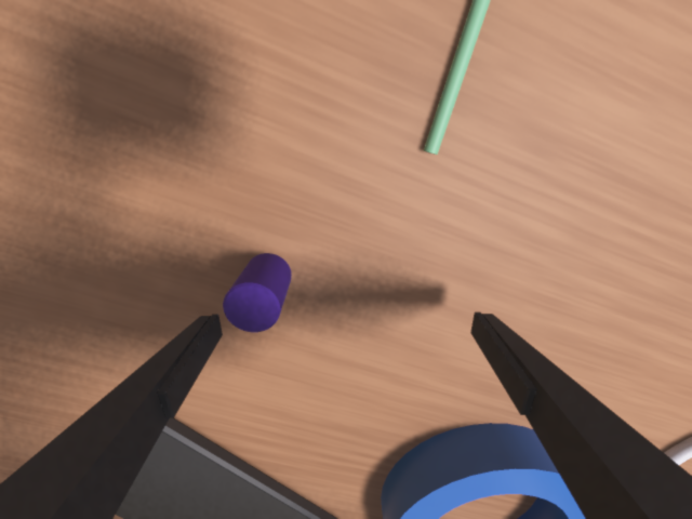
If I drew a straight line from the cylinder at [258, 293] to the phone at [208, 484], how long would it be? approx. 12.8 centimeters
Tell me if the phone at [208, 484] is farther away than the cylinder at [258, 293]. yes
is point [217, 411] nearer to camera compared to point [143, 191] no
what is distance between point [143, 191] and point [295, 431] approx. 13.0 centimeters
